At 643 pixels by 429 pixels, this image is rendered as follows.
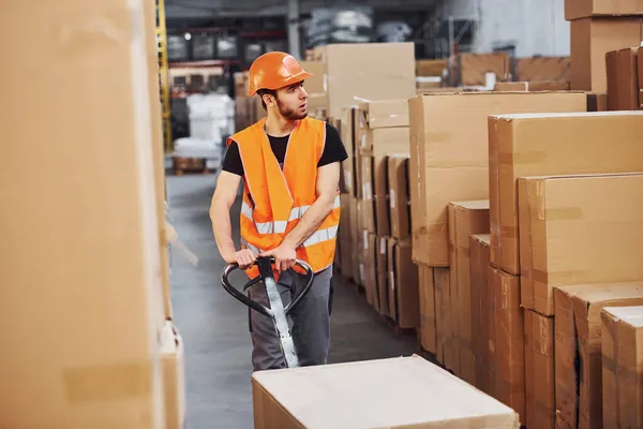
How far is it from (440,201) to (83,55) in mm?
3741

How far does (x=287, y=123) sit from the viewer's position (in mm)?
3752

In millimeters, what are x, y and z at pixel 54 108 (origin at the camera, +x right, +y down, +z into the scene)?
(-380, -150, 1284)

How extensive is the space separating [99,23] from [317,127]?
97.9 inches

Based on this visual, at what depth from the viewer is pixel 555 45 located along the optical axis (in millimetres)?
16281

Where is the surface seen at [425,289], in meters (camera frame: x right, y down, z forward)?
(0.61, 0.44, 5.32)

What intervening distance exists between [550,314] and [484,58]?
10.6 metres

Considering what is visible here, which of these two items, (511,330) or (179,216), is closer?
(511,330)

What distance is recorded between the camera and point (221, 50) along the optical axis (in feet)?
89.9

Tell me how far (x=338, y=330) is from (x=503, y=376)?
2.61 m

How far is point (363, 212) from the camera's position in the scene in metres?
6.93

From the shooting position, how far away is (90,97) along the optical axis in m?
1.29

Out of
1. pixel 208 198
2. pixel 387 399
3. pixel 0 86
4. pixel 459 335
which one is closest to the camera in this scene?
pixel 0 86

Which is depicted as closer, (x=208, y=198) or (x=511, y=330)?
(x=511, y=330)

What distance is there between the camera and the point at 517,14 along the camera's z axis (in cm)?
1834

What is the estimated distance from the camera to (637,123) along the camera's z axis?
3602mm

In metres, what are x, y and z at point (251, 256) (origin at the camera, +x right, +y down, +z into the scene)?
(-0.25, 0.15, 3.18)

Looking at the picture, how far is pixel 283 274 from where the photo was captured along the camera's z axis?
3664 mm

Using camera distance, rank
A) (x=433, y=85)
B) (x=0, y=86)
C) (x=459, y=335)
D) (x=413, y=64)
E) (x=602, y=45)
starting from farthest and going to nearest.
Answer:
(x=433, y=85)
(x=413, y=64)
(x=602, y=45)
(x=459, y=335)
(x=0, y=86)

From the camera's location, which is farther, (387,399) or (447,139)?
(447,139)

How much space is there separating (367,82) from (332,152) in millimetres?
4311

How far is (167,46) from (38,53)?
26182 millimetres

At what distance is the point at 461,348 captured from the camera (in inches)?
187
